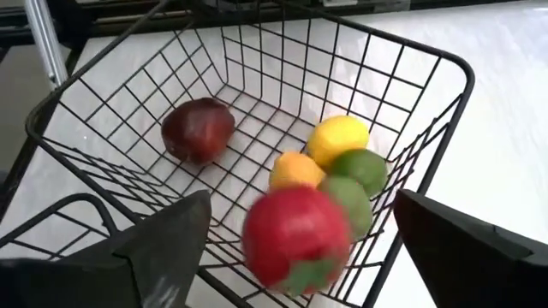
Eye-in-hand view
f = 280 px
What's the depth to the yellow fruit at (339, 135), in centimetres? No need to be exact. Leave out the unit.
25
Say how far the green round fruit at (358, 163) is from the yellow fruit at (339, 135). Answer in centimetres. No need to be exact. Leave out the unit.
3
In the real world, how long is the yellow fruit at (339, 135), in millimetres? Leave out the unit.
60
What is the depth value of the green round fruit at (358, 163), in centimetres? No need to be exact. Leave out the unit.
23
